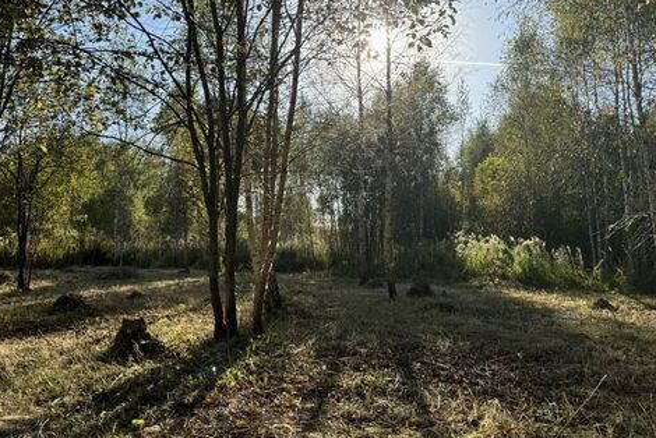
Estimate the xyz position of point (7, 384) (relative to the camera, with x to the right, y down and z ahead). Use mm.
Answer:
(-2292, 1183, 4283)

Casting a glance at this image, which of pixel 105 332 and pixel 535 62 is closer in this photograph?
pixel 105 332

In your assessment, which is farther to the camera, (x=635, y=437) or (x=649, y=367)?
(x=649, y=367)

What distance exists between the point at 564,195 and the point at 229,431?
55.0 ft

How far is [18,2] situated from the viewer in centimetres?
444

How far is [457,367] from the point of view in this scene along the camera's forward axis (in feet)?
16.5

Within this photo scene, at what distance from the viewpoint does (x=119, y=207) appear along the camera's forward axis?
19868mm

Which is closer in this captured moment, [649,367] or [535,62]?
[649,367]

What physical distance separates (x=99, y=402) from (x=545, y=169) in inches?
680

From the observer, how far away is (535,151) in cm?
1959

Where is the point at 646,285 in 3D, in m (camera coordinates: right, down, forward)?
(6.20, 1.28, 12.19)

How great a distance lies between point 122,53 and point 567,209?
16.2 m

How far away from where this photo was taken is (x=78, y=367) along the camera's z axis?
4.67 m

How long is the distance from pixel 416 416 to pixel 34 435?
7.13 feet

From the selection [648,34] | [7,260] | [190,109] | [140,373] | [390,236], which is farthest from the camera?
[7,260]

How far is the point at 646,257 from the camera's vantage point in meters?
14.2

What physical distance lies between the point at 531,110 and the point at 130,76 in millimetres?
17078

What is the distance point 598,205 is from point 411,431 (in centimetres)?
1590

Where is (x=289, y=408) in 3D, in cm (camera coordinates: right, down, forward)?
(-25, 120, 389)

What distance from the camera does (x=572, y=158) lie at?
16.2m

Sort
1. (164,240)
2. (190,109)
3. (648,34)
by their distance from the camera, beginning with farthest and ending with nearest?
(164,240), (648,34), (190,109)

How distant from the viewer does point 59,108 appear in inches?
220

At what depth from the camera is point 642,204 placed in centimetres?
1431
